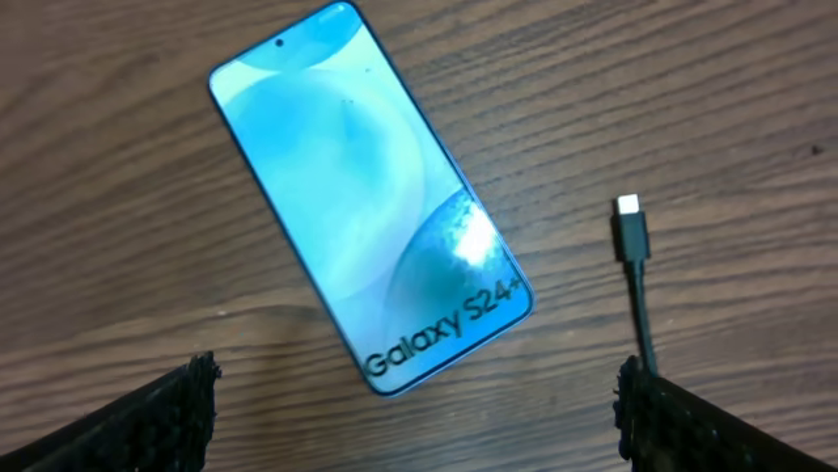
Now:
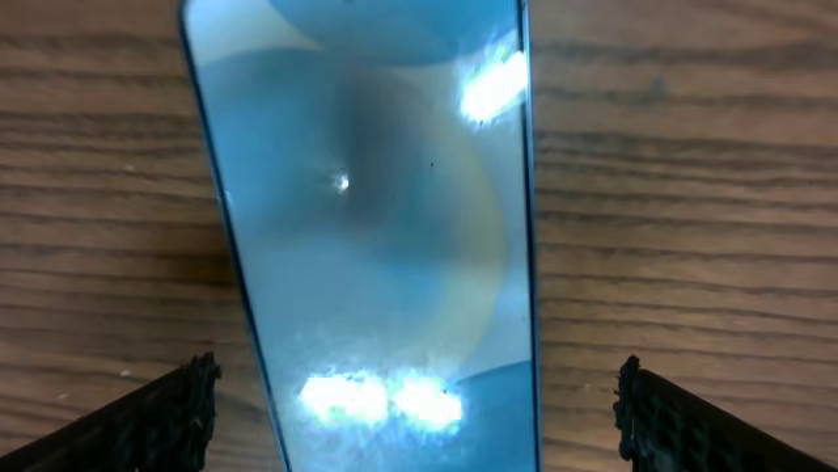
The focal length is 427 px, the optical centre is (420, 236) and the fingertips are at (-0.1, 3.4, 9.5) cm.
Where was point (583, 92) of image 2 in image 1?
[420, 42]
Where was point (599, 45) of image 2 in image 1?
[416, 19]
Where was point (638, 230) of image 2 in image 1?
[493, 95]
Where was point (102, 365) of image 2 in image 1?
[207, 312]
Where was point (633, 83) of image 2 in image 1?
[443, 27]
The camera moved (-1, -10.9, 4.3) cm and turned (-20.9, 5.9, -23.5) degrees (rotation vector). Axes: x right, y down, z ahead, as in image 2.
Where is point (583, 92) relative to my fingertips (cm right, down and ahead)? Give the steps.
Same point in image 1: (420, 42)
Lens distortion: small
Corrected for the turn = (420, 42) rotated by (20.9, -5.9, 23.5) degrees = (508, -176)
Parallax in y = -176 - 92 = -268 px
Pixels from centre = -176 - 236 = -412 px
Depth = (focal length * move down - pixels from centre * move ahead) / parallax = (427 * (-10.9) - (-412) * 4.3) / (-268) = (-4654.3 - (-1771.6)) / (-268) = -2882.7 / (-268) = 10.8 cm
Right of the camera = (x - centre x) * depth / focal length = (583 - 420) * 10.8 / 427 = 4.1 cm
Down from the camera = (y - centre y) * depth / focal length = (92 - 236) * 10.8 / 427 = -3.6 cm
Offset = (right, down, depth) - fingertips = (4.1, -3.6, 10.8) - (-0.1, 3.4, 9.5) = (4.2, -7.0, 1.3) cm
Would the fingertips close on that exact spot? no
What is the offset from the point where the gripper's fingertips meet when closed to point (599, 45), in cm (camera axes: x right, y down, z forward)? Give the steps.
Same point in image 1: (416, 19)
Lens distortion: small
Corrected for the turn = (416, 19) rotated by (20.9, -5.9, 23.5) degrees = (517, -214)
Parallax in y = -214 - 45 = -259 px
Pixels from centre = -214 - 236 = -450 px
Depth = (focal length * move down - pixels from centre * move ahead) / parallax = (427 * (-10.9) - (-450) * 4.3) / (-259) = (-4654.3 - (-1935)) / (-259) = -2719.3 / (-259) = 10.5 cm
Right of the camera = (x - centre x) * depth / focal length = (599 - 420) * 10.5 / 427 = 4.4 cm
Down from the camera = (y - centre y) * depth / focal length = (45 - 236) * 10.5 / 427 = -4.7 cm
Offset = (right, down, depth) - fingertips = (4.4, -4.7, 10.5) - (-0.1, 3.4, 9.5) = (4.5, -8.1, 1.0) cm
Would the fingertips close on that exact spot? no
